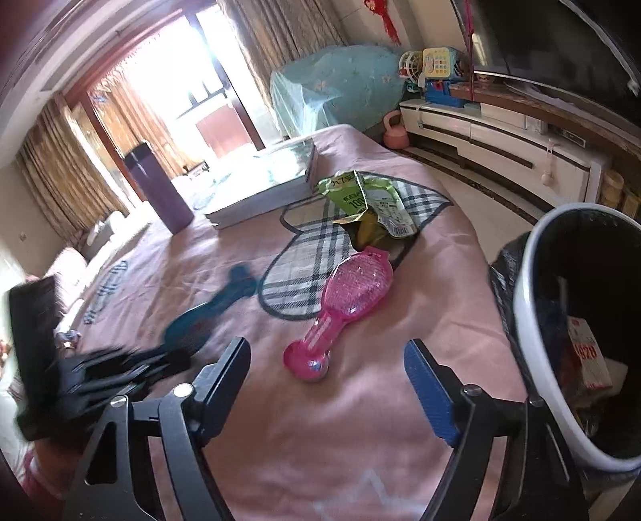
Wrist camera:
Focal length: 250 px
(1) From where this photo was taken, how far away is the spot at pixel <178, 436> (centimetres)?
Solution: It's about 5.0 centimetres away.
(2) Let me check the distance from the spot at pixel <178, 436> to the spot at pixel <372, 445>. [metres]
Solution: Around 0.099 metres, point to point.
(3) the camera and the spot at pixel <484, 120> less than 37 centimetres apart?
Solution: No.
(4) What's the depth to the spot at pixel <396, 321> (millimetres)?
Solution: The depth is 150 millimetres.
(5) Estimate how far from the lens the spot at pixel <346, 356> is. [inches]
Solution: 5.8 inches or so.
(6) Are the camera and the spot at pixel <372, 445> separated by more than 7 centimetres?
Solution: Yes.
